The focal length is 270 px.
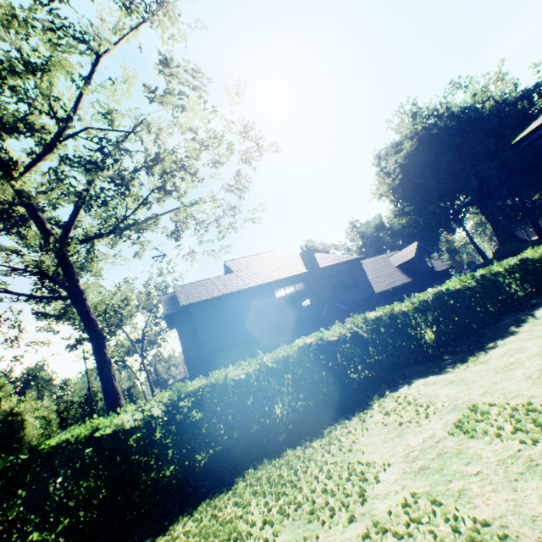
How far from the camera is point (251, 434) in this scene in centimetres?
830

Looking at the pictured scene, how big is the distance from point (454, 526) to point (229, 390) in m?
6.21

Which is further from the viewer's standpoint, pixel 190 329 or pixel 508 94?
pixel 508 94

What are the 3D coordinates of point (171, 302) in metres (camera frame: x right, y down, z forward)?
(-7.21, 2.30, 19.62)

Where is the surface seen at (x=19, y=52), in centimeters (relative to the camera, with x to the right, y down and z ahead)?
(-599, -521, 645)

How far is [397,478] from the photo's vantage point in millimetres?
4301

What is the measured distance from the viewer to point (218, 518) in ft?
16.6

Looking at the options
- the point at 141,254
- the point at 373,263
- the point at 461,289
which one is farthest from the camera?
the point at 373,263

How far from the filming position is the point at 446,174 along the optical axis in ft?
147

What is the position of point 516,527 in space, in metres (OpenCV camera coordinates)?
(2.55, 2.66, 2.82)

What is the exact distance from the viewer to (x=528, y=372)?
6.57 meters

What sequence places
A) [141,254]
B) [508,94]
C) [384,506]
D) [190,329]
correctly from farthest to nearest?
[508,94], [190,329], [141,254], [384,506]

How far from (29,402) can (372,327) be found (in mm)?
23348

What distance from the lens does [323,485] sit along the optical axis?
188 inches

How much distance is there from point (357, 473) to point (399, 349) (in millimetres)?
7194

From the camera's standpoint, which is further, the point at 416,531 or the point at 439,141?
the point at 439,141

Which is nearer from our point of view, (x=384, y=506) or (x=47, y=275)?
(x=384, y=506)

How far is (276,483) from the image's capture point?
5.53m

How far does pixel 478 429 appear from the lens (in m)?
4.72

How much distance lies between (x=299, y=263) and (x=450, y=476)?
2049 centimetres

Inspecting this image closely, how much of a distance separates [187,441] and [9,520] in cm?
427

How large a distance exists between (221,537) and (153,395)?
127 ft

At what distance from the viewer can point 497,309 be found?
13.7 m
